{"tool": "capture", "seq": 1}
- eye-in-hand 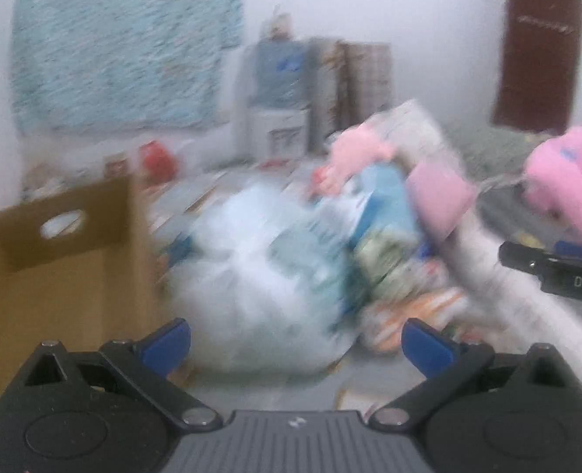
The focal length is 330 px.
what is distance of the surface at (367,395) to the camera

29.8 cm

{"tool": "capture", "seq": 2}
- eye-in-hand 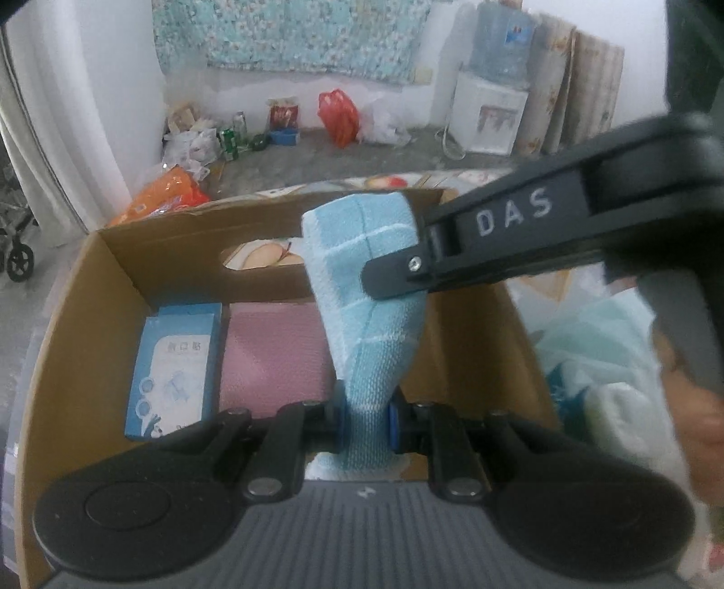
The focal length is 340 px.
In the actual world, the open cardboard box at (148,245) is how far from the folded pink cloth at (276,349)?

13.4 cm

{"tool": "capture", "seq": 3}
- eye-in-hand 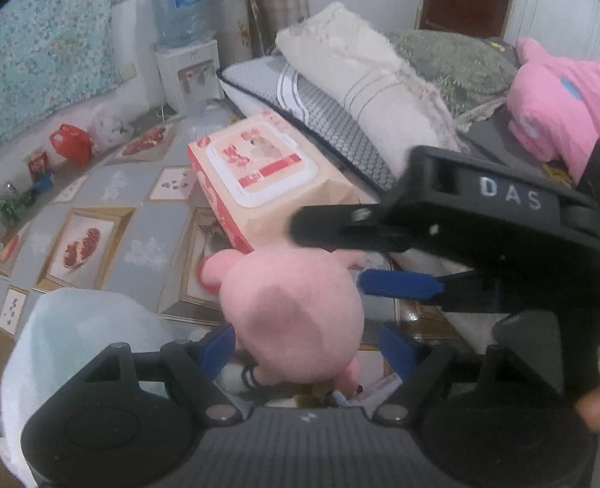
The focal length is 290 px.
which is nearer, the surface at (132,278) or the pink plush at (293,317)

The pink plush at (293,317)

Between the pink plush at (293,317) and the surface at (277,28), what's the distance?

171.1 cm

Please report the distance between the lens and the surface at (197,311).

24.2 cm

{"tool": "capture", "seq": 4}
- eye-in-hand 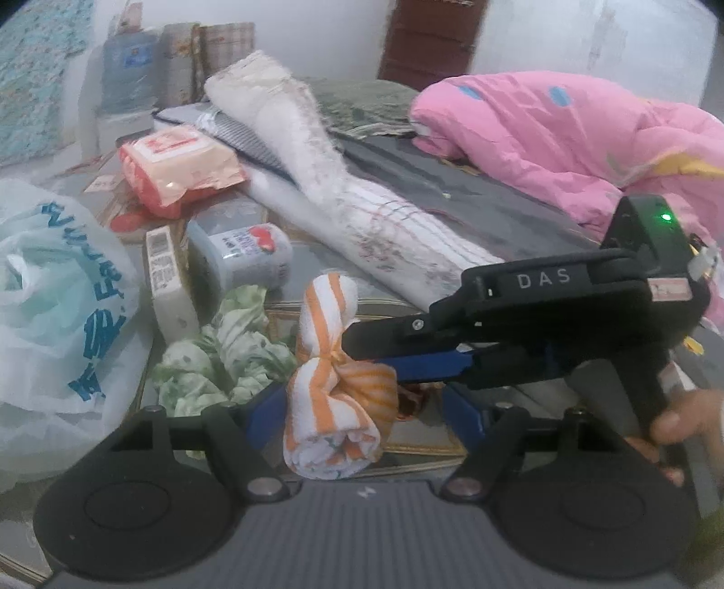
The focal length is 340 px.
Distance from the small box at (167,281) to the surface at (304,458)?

13.1 cm

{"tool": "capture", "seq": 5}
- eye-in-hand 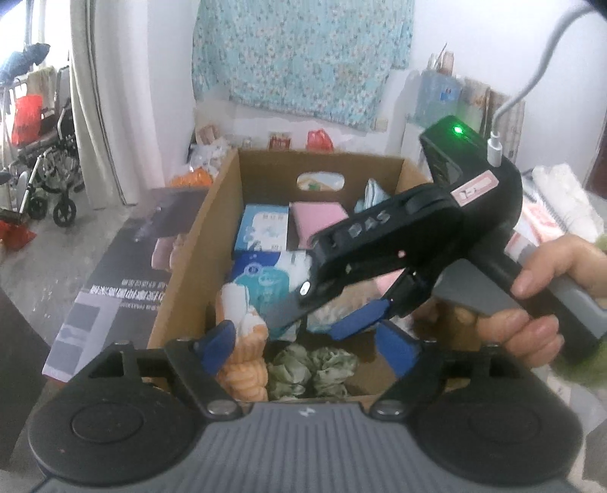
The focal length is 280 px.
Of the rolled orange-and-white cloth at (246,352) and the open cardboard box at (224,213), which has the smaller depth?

The rolled orange-and-white cloth

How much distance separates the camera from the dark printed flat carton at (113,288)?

40.1 cm

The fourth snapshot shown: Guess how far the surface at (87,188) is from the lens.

33.4 cm

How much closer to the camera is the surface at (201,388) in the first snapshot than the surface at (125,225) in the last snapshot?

23.3 cm

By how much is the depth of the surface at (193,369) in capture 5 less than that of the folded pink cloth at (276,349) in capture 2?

17.0 cm

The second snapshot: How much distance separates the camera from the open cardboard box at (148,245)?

22.7 cm

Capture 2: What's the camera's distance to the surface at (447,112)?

150.0 cm

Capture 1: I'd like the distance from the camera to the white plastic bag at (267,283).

28.7 cm

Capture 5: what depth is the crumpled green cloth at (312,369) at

22.4 cm

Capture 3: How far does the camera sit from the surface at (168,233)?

29.3 cm

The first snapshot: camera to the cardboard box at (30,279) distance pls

39.9 cm

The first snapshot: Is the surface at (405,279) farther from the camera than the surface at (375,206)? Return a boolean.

False

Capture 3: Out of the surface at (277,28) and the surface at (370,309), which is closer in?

The surface at (370,309)

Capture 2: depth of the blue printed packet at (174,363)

24.0 cm

